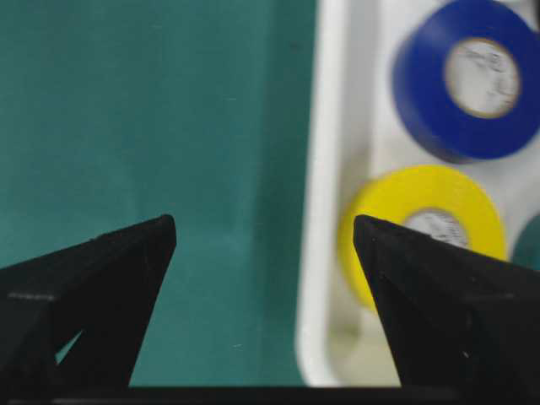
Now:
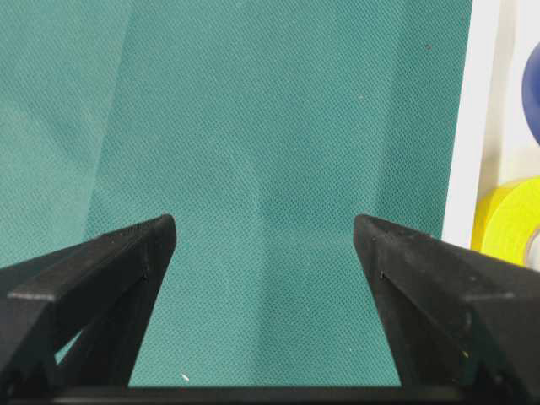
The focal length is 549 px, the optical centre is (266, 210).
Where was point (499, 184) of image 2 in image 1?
[371, 176]
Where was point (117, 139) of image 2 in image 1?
out of view
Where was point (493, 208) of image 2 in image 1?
[360, 201]
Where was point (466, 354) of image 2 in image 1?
on the gripper
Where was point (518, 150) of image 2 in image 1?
[388, 143]
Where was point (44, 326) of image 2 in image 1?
on the gripper
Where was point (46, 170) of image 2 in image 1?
out of view
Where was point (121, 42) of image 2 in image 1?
out of view
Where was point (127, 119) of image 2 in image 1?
out of view
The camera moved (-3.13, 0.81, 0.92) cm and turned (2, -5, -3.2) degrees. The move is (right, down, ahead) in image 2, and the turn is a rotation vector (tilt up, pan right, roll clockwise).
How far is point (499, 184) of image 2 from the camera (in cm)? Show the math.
In image 1: (371, 176)
Lens distortion: small
With the camera's turn undone = (371, 176) rotated by (-2, 5, 3.2) degrees = (423, 202)
Shift in x = 423 - 499 = -76 px
Pixels from centre = 423 - 266 = 157 px
Depth = (focal length × move right - pixels from centre × move ahead) / shift = (549 × (-3.13) - 157 × 0.92) / (-76) = (-1718.37 - 144.44) / (-76) = -1862.81 / (-76) = 24.5 cm
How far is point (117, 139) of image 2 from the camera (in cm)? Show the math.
In image 1: out of view, so can't triangulate
Depth ≈ 22.1 cm
